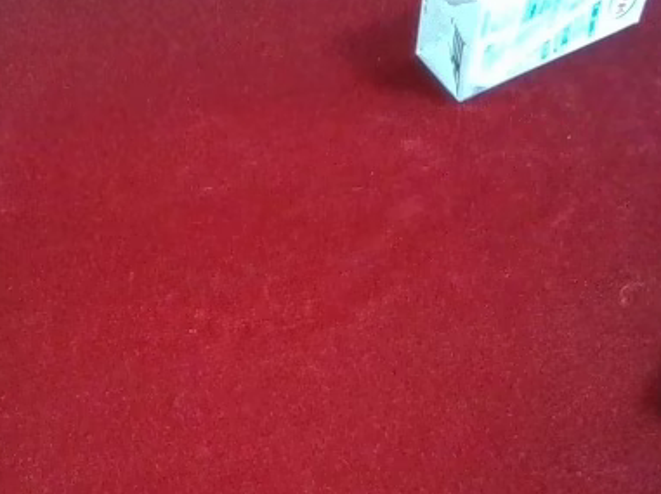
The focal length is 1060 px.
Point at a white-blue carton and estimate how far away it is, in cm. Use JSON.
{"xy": [535, 6], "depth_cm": 48.4}
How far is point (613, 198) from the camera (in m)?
0.475
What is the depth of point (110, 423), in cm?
42.4
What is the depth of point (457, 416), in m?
0.417
